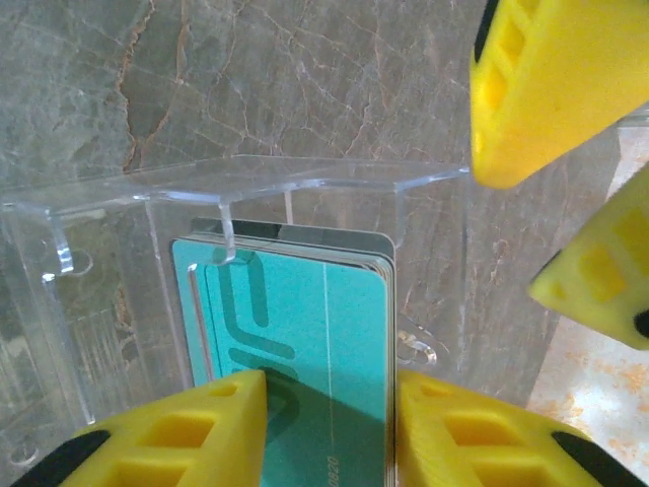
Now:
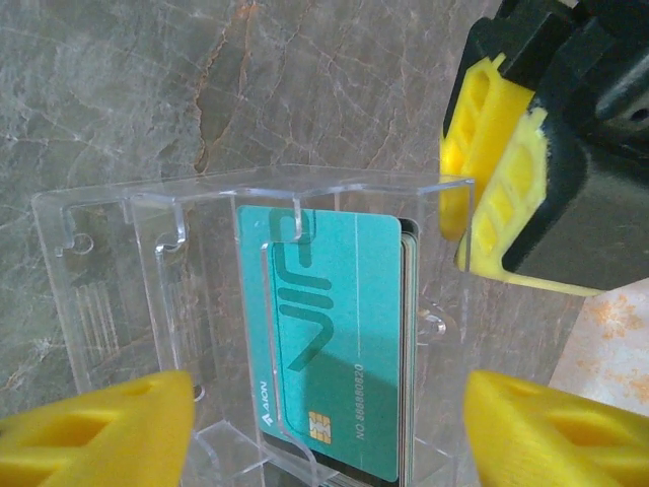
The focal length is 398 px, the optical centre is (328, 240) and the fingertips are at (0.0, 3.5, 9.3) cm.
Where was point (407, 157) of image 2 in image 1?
[385, 149]
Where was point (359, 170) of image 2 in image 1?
[321, 160]
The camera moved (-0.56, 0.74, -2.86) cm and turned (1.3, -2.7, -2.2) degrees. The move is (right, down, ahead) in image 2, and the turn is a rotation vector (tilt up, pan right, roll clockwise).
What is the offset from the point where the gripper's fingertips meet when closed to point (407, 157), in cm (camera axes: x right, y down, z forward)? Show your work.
Same point in image 1: (385, 149)
Lens distortion: small
With the camera's turn undone = (385, 149) rotated by (-1.3, 2.7, 2.2) degrees = (407, 160)
Shift in y = 160 - 157 = 3 px, too small to triangulate
Depth by eye ≈ 24.2 cm
Right of the camera = (x - centre x) × depth / focal length = (407 - 328) × 24.2 / 398 = 4.8 cm
Down from the camera = (y - centre y) × depth / focal length = (157 - 240) × 24.2 / 398 = -5.0 cm
From the fingertips = (right, down, depth) - fingertips = (4.8, -5.0, 24.2) - (0.0, 3.5, 9.3) = (4.8, -8.5, 14.9) cm
Would closing now pinch that exact spot? no
